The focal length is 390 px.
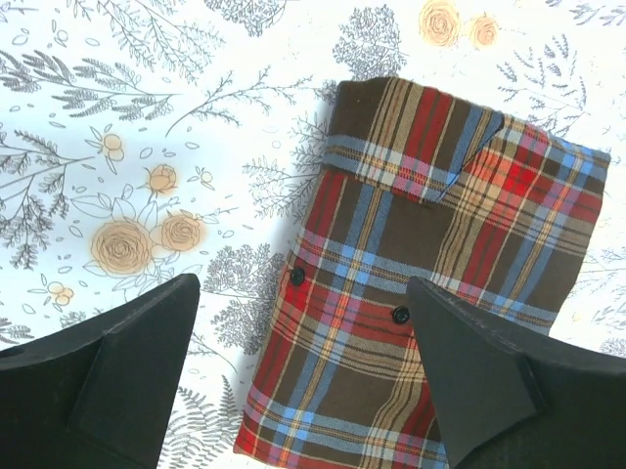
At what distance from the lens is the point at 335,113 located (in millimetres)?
255

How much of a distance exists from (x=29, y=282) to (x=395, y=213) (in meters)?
0.25

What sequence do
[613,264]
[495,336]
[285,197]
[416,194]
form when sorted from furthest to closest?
1. [613,264]
2. [285,197]
3. [416,194]
4. [495,336]

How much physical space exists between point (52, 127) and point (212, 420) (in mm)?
245

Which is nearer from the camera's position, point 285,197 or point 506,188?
point 506,188

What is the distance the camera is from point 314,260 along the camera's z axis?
252 millimetres

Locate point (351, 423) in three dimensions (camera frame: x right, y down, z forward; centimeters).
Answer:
(3.3, 13.3, 27.3)

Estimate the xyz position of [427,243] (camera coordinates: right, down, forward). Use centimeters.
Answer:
(8.0, 0.4, 25.0)

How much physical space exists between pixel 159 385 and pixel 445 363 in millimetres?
84

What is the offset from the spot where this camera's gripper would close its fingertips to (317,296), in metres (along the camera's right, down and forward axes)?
(0.009, 0.021, 0.104)

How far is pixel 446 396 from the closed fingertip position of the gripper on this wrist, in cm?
6.4

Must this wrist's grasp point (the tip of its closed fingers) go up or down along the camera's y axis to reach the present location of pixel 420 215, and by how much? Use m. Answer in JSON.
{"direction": "up", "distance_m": 0.033}

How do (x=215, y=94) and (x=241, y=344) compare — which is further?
(x=241, y=344)

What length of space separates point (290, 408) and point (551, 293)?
0.665ft

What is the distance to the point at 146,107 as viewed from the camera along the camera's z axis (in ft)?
0.83

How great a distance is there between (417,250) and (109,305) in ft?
0.71

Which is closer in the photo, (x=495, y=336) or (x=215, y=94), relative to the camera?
(x=495, y=336)

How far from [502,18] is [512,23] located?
0.01m

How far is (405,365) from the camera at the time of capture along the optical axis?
26.6cm

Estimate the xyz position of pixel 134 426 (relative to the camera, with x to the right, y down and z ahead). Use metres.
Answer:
(-0.043, 0.048, 0.096)

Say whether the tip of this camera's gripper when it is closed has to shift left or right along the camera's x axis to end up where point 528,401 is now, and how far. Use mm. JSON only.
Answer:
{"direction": "right", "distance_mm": 42}

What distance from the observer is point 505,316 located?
27.0 cm

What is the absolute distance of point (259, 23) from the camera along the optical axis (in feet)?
0.85

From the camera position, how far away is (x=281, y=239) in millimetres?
294

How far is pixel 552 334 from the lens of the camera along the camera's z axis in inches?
15.29

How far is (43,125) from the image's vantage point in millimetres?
239

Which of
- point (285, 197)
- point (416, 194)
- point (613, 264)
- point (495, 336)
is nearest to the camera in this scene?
point (495, 336)
